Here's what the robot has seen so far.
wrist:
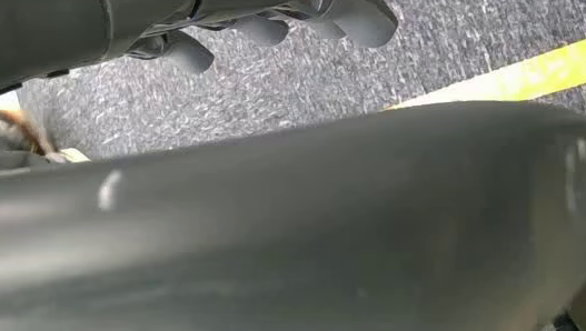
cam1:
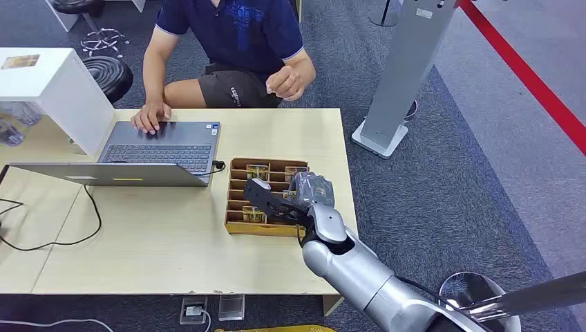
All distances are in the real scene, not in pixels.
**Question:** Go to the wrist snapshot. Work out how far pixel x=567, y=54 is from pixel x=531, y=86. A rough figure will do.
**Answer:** Straight-line distance, pixel x=567, y=54 to pixel x=531, y=86: 5 centimetres.

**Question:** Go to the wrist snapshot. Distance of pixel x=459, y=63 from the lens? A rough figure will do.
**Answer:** The estimated depth of pixel x=459, y=63 from the camera is 65 centimetres.

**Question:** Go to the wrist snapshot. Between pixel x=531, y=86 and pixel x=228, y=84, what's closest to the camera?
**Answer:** Depth-wise, of pixel x=531, y=86 and pixel x=228, y=84, the nearer is pixel x=531, y=86.

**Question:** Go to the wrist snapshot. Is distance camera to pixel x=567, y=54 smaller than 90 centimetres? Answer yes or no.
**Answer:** Yes.

